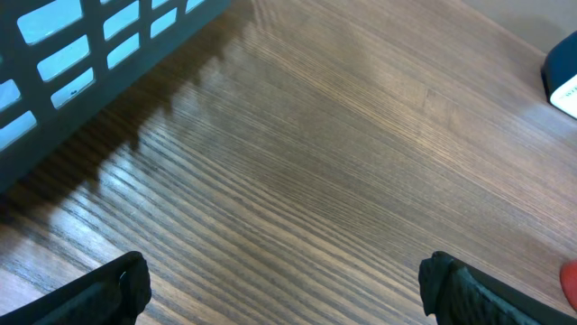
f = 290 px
Judging by depth only, is point <219, 133> nearer to the viewer than point <107, 201>? Return a boolean.
false
Between point <430, 105> and point <352, 153>, which is further from where the shot was taken?
point <430, 105>
What depth does the camera see point <248, 145> at? A rough figure will do. Don't use digits.
twenty-three centimetres
what is distance of point <229, 96> to the camera
A rough figure will do. Don't use digits.
twenty-five centimetres
